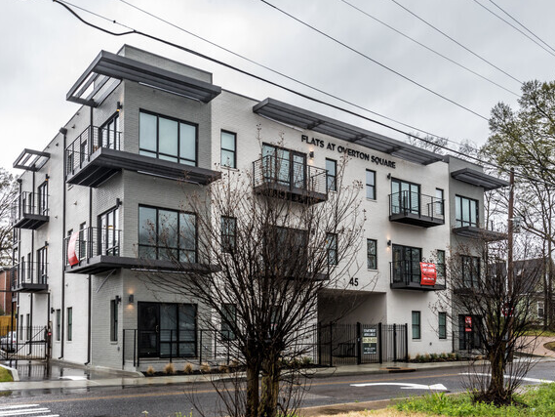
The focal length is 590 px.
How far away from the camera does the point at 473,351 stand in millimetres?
31589

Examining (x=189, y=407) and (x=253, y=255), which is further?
(x=189, y=407)

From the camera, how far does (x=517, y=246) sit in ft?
56.5

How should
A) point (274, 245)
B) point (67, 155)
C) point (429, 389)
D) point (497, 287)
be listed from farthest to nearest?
point (67, 155)
point (429, 389)
point (497, 287)
point (274, 245)

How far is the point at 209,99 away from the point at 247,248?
1843 centimetres

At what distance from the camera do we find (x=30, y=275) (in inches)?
1331

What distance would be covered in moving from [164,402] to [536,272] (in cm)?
907

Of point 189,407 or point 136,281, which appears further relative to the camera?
point 136,281

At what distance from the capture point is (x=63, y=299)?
93.9ft

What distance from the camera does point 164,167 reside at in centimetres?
2258

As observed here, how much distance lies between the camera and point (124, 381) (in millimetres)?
19222

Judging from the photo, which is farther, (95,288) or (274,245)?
(95,288)

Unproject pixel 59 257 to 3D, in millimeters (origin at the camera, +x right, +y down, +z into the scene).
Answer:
(-11112, 2491, 30003)

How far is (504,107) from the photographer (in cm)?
3642

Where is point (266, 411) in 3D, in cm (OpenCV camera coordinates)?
(-13, 248, 723)

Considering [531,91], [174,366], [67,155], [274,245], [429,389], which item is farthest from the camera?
[531,91]

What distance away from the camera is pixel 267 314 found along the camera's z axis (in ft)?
23.2

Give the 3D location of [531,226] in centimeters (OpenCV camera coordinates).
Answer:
(1774, 123, 4166)

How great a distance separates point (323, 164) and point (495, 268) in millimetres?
16018

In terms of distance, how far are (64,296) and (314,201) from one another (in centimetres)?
2319

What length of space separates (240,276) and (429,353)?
28.2m

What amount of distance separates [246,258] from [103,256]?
610 inches

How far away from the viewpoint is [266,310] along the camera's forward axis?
23.1 ft
